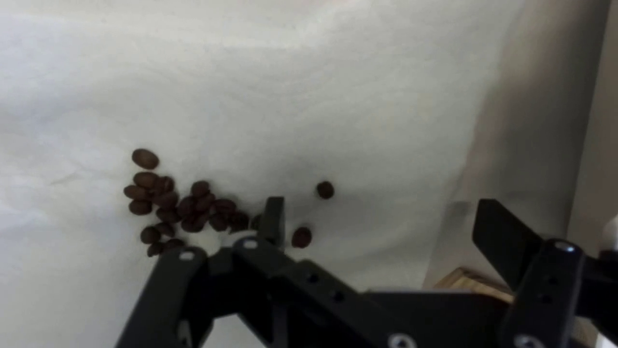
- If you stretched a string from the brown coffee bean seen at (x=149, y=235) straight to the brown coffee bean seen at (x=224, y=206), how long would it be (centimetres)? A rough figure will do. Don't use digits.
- four centimetres
